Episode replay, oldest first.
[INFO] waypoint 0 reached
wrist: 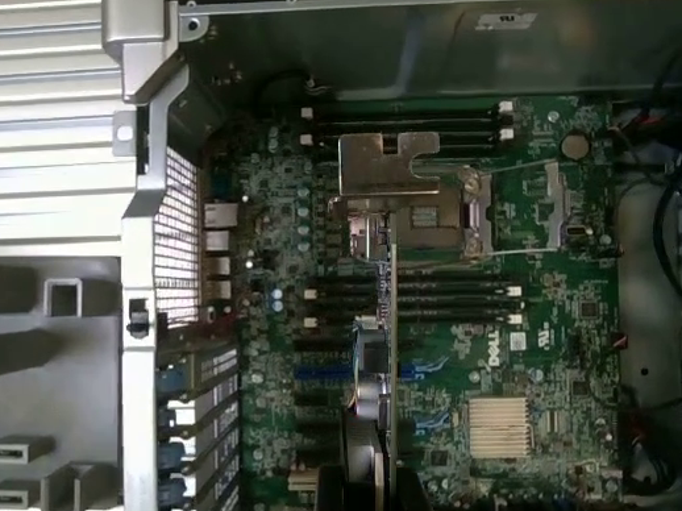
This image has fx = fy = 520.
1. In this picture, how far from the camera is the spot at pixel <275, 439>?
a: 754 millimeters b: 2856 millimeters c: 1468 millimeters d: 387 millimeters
d: 387 millimeters
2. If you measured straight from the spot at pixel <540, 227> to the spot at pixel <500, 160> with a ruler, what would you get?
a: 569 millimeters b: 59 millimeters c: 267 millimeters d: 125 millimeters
b: 59 millimeters
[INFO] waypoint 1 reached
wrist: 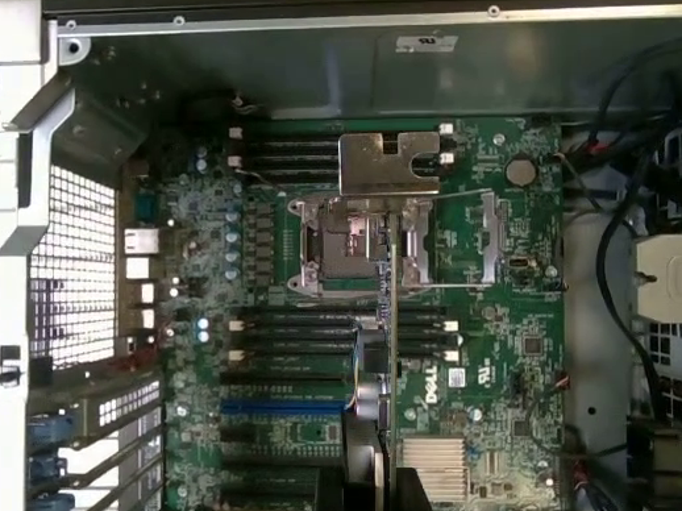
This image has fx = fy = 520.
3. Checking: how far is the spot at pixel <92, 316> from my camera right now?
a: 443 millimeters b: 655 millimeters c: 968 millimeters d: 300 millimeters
d: 300 millimeters
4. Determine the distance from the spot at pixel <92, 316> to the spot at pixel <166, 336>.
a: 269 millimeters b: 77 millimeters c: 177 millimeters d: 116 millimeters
b: 77 millimeters
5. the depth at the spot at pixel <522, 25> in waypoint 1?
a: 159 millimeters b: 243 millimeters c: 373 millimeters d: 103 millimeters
b: 243 millimeters
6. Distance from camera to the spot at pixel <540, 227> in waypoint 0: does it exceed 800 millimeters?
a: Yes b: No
b: No
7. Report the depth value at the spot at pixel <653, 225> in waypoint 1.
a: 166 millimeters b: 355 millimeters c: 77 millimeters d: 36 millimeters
b: 355 millimeters
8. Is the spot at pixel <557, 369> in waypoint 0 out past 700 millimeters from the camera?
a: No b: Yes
a: No
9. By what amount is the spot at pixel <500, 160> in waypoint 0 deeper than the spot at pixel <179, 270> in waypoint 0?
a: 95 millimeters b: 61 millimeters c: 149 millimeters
a: 95 millimeters
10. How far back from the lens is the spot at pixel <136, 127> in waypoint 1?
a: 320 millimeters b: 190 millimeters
a: 320 millimeters
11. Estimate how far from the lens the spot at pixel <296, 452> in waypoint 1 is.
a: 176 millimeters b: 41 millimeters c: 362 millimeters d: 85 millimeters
c: 362 millimeters
